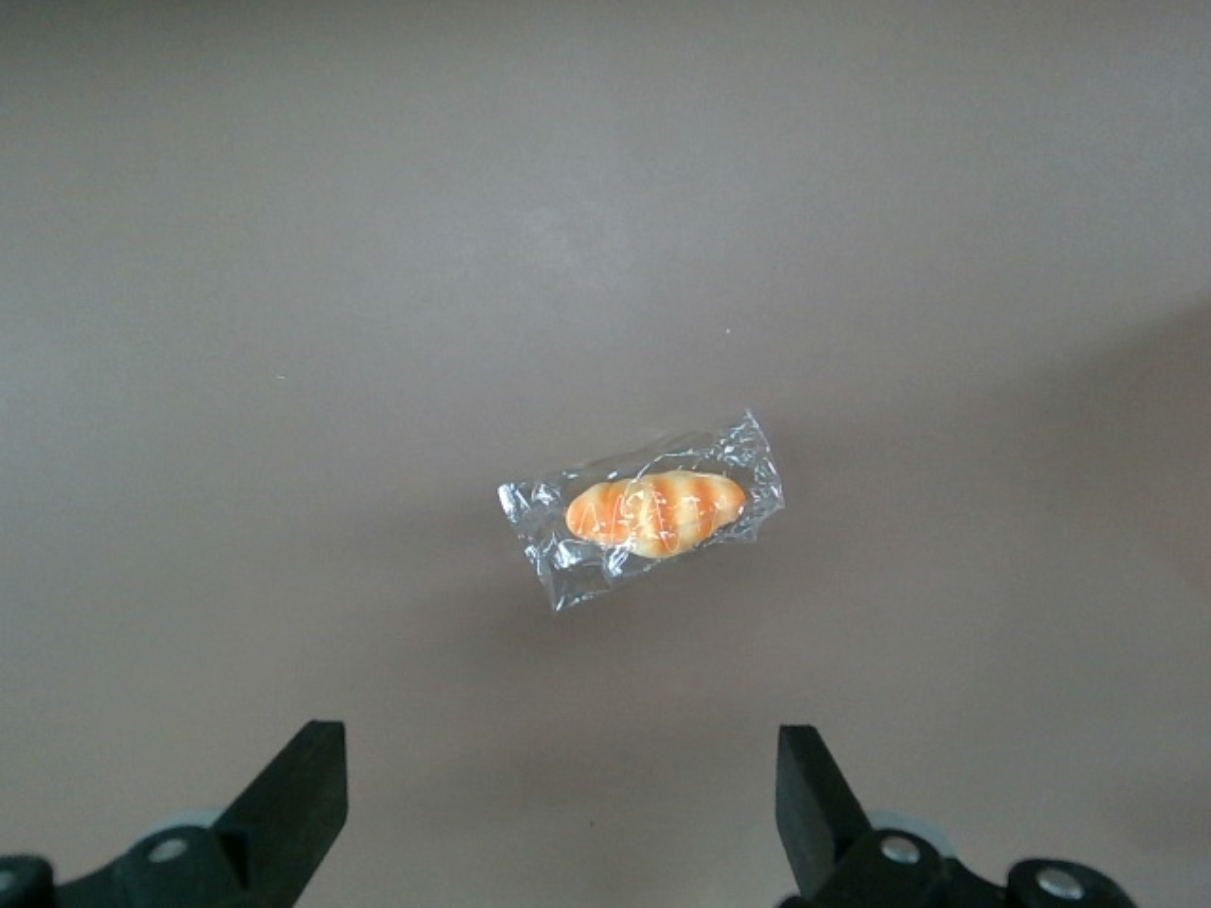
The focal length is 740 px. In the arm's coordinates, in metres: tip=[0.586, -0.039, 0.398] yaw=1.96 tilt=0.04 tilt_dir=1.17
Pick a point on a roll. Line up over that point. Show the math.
Roll: at (648, 513)
Going straight down, the gripper lands at: (576, 430)
Offset right in the picture ~ 0.051 m
Offset up in the picture ~ -0.057 m
Picture right, in the arm's axes = (cos(yaw), sin(yaw)) = (cos(1.96), sin(1.96)) = (-0.379, 0.925)
Picture up, in the arm's axes = (-sin(yaw), cos(yaw)) = (-0.925, -0.379)
Move = offset right * picture right + offset up * picture up = 0.051 * (-0.379, 0.925) + (-0.057) * (-0.925, -0.379) = (0.033, 0.069) m
Target = tip + move = (0.586, -0.039) + (0.033, 0.069) = (0.619, 0.030) m
Length of the move = sqrt(0.033**2 + 0.069**2) = 0.076 m
Lined up to begin with (within 0.02 m)? 0.076 >= 0.02, so no
